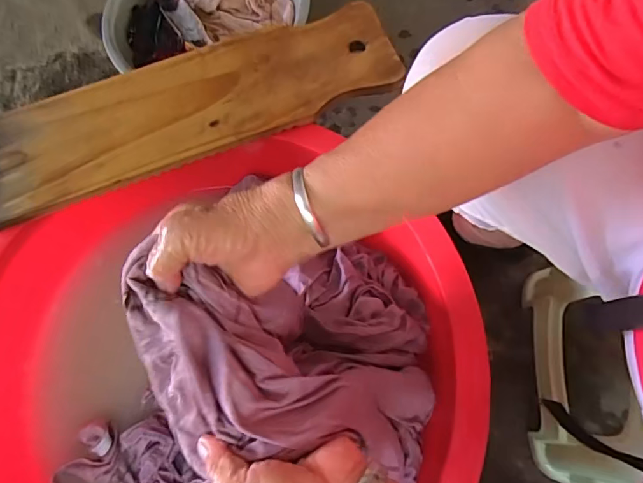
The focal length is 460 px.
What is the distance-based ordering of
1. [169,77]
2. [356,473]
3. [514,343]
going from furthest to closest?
[514,343] > [169,77] > [356,473]

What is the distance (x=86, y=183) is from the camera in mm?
596

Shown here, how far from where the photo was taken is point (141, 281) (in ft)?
1.014

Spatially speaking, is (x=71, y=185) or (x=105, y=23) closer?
(x=71, y=185)

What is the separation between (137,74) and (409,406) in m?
0.567

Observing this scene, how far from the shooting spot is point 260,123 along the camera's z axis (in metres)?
0.619

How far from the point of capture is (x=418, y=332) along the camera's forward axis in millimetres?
589

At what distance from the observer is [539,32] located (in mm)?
244

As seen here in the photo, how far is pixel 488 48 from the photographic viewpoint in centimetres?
26.5

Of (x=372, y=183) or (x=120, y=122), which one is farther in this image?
(x=120, y=122)

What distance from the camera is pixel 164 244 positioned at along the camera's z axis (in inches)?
11.48

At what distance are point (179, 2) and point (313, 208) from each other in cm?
68.1

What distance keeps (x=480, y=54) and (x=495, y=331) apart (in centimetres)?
57.0

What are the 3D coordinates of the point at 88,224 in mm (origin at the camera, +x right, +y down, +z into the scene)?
(-367, -27, 715)

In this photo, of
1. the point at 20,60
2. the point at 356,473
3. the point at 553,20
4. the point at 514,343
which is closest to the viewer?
the point at 553,20

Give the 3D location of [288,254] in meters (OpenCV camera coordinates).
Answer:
(-0.023, 0.009, 0.314)

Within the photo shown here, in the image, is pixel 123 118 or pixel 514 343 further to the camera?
pixel 514 343

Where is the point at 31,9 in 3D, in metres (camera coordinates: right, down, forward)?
(-0.587, -0.468, 0.907)

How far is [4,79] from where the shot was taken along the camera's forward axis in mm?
838

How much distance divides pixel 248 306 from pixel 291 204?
0.284 feet

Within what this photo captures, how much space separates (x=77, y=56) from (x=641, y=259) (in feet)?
3.158

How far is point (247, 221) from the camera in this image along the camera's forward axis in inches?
11.82

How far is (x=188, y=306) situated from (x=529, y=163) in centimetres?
23.5
